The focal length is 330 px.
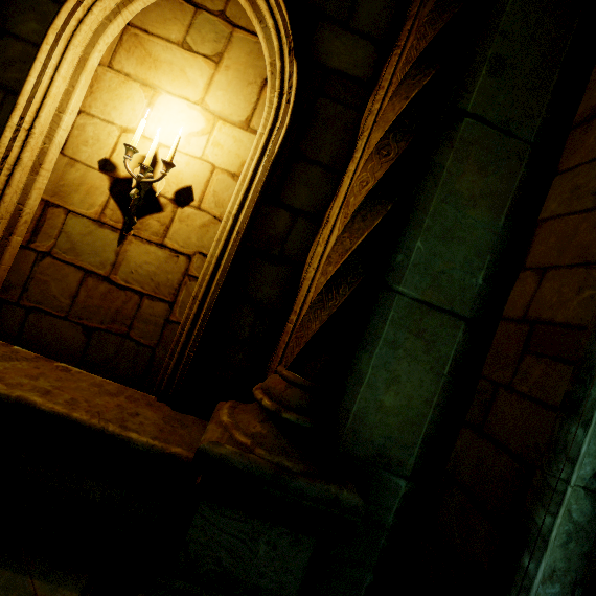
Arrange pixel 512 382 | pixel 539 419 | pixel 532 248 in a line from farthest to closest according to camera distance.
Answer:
pixel 532 248, pixel 512 382, pixel 539 419

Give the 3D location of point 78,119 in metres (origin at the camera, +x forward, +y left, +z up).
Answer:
(2.94, 1.98, 1.61)

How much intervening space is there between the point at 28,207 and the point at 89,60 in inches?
55.3

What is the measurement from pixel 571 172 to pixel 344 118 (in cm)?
175

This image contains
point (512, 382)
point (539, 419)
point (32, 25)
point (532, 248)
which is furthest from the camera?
point (32, 25)

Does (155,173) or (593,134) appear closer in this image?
(593,134)

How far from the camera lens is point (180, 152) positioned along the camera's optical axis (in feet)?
9.90

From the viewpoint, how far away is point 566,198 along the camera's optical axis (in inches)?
83.4

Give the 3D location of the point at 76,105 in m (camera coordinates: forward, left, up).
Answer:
(2.90, 1.98, 1.73)

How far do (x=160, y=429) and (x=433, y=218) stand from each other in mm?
2503

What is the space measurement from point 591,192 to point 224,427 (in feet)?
9.01

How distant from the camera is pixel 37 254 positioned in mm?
2942

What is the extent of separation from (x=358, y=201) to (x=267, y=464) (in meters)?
1.98

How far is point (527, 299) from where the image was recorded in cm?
213

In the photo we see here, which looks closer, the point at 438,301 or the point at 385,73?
the point at 438,301

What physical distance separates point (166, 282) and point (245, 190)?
1103 millimetres

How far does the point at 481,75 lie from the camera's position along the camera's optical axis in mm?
2407

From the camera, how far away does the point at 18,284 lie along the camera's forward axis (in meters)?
2.94

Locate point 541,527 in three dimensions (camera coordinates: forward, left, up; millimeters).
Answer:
(1568, -1096, -1033)

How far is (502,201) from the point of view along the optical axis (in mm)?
2450

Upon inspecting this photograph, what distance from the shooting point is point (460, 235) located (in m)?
2.43

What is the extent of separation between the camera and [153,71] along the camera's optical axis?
9.75 ft
